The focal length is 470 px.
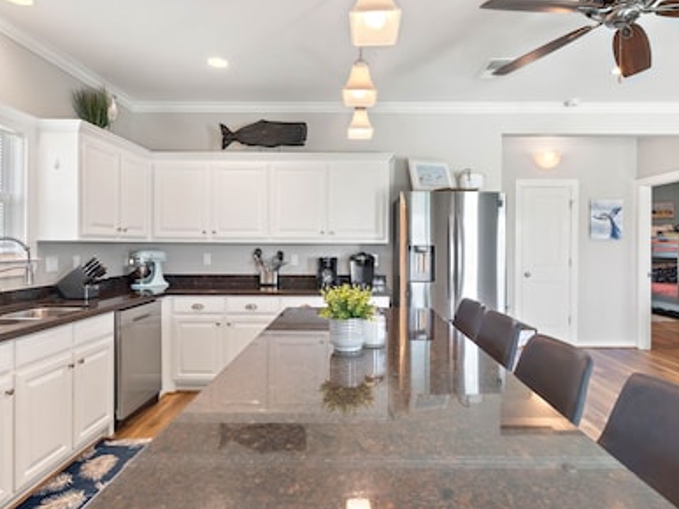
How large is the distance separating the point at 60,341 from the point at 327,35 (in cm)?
240

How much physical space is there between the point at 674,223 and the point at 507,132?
21.8 ft

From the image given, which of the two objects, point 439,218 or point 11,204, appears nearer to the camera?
point 11,204

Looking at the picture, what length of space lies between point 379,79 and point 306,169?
1.01m

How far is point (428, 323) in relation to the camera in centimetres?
230

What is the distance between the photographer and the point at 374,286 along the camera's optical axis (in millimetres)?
4345

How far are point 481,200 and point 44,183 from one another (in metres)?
3.30

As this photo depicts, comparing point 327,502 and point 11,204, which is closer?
point 327,502

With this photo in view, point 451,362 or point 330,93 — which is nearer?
point 451,362

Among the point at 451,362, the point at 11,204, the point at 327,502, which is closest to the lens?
the point at 327,502

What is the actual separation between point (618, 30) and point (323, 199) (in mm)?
2588

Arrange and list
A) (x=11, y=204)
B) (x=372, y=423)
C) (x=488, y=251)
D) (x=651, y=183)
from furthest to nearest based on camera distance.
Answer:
(x=651, y=183), (x=488, y=251), (x=11, y=204), (x=372, y=423)

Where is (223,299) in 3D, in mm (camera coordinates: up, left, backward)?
(-368, 959, -3934)

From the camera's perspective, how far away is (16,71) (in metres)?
3.08

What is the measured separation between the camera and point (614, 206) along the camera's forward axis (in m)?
5.59

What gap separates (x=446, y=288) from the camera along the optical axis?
159 inches

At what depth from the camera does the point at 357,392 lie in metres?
1.20

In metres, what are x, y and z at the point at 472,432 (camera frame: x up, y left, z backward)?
(-0.35, -0.27, -0.93)

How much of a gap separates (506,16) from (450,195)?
155 centimetres

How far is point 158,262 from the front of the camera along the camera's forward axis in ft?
14.4

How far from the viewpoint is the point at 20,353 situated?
2182 millimetres

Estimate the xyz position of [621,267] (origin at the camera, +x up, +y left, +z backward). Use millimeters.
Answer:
(-154, -3454, -5593)

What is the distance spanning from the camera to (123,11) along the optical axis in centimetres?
277
